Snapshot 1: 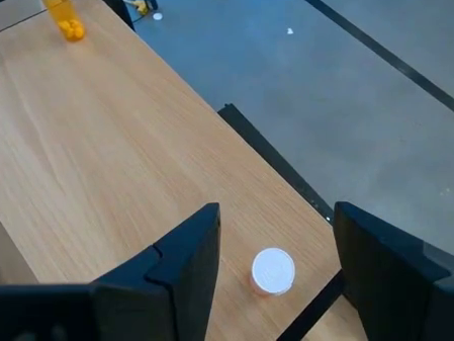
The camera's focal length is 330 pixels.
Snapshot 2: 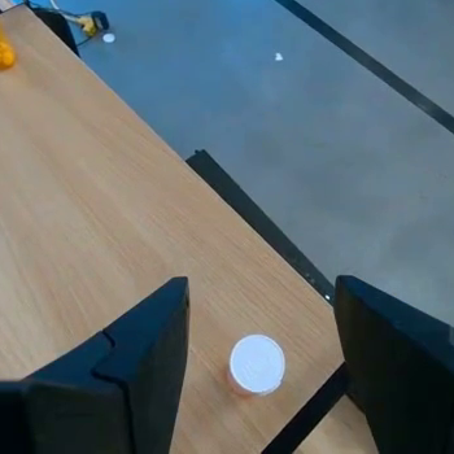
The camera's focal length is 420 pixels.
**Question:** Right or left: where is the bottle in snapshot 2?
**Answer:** Left

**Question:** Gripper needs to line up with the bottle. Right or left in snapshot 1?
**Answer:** Left

